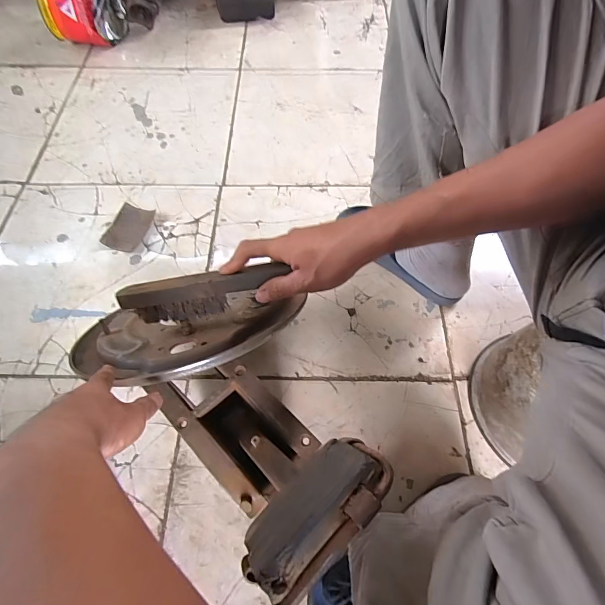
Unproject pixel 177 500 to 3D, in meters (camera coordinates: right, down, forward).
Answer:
(-0.165, 0.260, 0.487)

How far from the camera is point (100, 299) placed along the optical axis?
62.4 cm

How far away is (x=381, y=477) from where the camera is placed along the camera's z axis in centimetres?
19.9

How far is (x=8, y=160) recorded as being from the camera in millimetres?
772

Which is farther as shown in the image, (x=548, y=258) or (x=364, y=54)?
(x=364, y=54)

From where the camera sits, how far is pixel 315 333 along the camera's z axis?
597mm

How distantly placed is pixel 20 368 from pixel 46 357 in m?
0.040

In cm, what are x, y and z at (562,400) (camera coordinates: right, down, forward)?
(18.7, 7.0, 26.7)

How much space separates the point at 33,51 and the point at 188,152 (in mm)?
560

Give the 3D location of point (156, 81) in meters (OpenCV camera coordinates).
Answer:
(-0.360, -0.546, 0.917)

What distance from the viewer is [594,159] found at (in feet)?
0.903

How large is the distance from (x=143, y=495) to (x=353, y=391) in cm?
31.6

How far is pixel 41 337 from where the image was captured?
59.1 centimetres

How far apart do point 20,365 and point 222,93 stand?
0.725 meters

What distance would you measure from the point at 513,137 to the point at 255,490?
415 mm

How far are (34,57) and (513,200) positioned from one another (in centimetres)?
118.7

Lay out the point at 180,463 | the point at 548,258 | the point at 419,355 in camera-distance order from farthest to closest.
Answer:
the point at 419,355
the point at 180,463
the point at 548,258

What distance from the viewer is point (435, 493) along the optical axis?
0.411 meters

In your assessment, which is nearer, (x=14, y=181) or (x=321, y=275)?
(x=321, y=275)

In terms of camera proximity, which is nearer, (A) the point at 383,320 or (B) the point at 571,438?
(B) the point at 571,438

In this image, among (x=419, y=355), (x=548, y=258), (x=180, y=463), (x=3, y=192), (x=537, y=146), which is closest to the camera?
(x=537, y=146)

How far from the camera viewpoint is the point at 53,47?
0.954 m

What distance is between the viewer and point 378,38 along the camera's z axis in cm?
102.8
